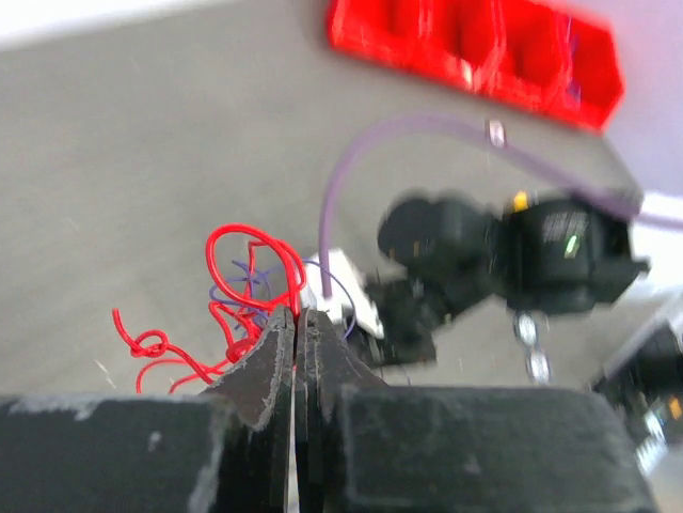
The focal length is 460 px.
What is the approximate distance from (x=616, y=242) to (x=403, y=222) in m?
0.14

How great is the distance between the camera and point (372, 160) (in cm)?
62.1

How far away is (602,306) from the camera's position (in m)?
0.34

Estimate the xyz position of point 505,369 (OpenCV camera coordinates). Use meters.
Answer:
(0.206, 0.142, 0.596)

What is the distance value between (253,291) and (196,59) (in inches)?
11.99

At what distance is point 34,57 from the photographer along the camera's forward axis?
19.12 inches

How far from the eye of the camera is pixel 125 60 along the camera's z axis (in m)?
0.53

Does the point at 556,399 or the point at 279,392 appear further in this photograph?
the point at 279,392

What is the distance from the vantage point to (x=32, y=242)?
0.43 metres

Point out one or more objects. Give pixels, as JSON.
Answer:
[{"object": "curly thin red wire", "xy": [237, 228]}]

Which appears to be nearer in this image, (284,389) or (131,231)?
(284,389)

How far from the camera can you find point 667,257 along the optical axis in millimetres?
310

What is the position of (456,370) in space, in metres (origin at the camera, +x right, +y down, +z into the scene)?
(0.138, 0.138, 0.569)

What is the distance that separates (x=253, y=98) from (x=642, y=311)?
653 mm

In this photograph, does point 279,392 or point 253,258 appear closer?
point 279,392

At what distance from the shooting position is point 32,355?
399 mm

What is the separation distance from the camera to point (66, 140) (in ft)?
1.55

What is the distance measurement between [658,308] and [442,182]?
1.333 feet
